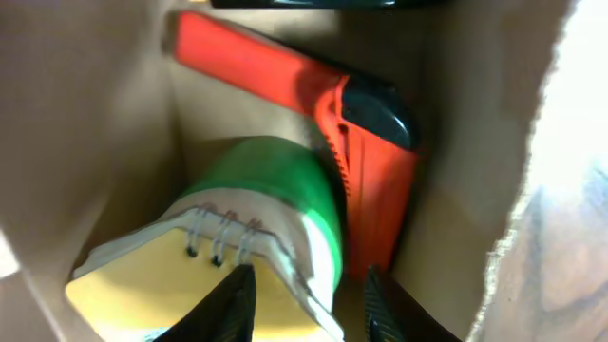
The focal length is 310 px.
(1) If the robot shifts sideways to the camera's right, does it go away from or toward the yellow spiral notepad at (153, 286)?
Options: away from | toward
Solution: away from
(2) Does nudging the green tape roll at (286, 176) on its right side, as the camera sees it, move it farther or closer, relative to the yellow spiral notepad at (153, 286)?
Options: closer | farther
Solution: closer
